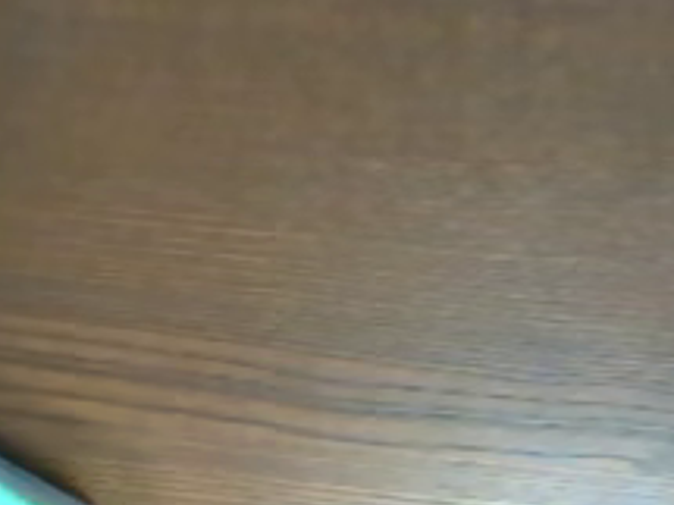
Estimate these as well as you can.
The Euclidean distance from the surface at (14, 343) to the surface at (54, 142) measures 7 centimeters.
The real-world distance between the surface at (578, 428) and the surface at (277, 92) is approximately 15 centimeters.
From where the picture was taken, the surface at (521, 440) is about 37 centimeters away.
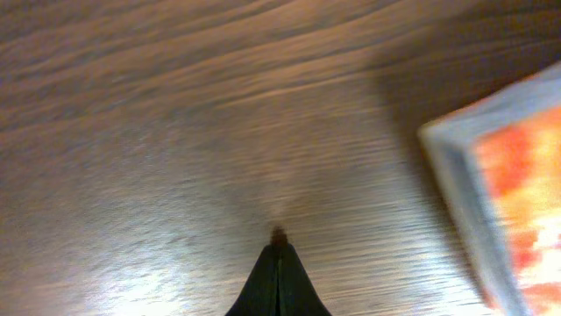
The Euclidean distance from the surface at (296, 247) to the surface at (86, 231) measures 8 centimeters.
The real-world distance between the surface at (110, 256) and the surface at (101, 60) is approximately 7 centimeters.
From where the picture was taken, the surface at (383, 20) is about 8 centimeters away.
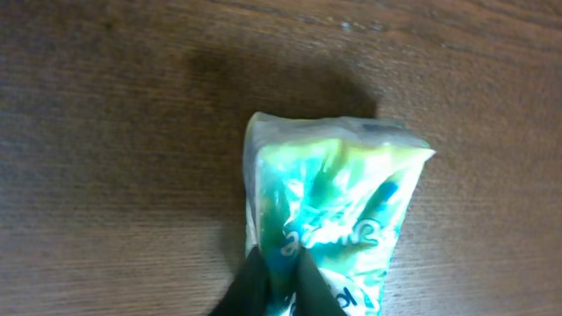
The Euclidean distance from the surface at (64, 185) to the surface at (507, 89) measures 16 centimeters.
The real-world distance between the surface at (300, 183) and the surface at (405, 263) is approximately 9 centimeters.
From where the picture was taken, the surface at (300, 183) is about 8 centimeters away.
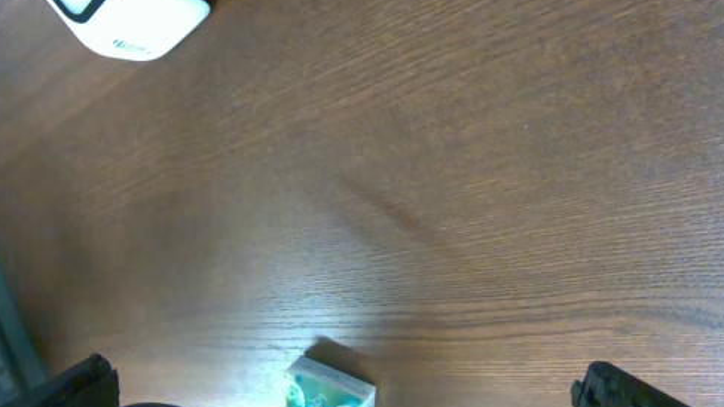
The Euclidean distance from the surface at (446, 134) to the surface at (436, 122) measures 1 centimeter.
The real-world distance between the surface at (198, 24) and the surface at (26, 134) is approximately 32 centimeters.
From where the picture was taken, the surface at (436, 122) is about 30 centimeters away.
